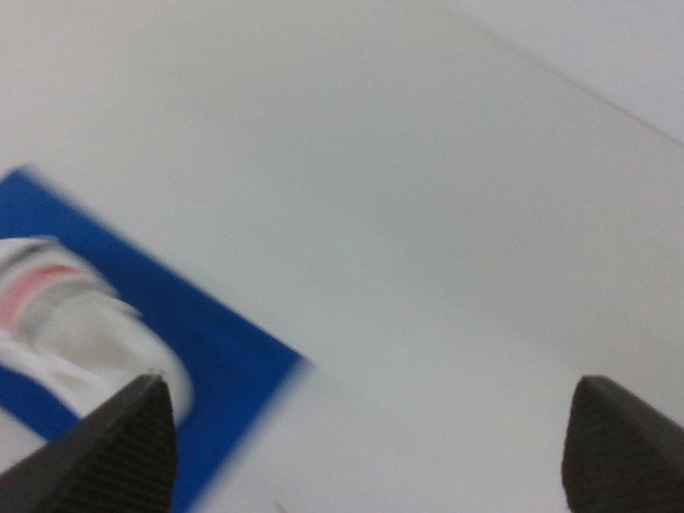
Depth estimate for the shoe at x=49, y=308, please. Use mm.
307

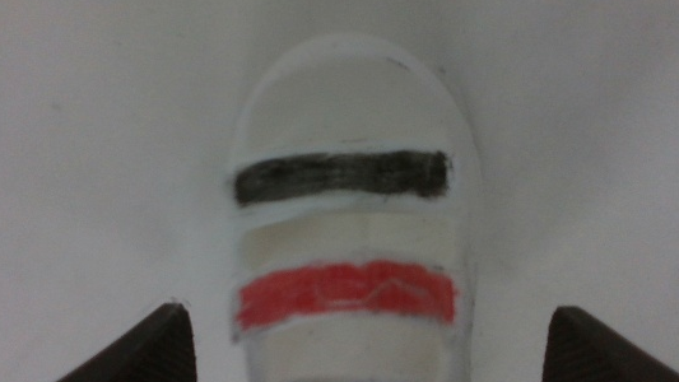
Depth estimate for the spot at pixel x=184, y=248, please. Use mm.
164

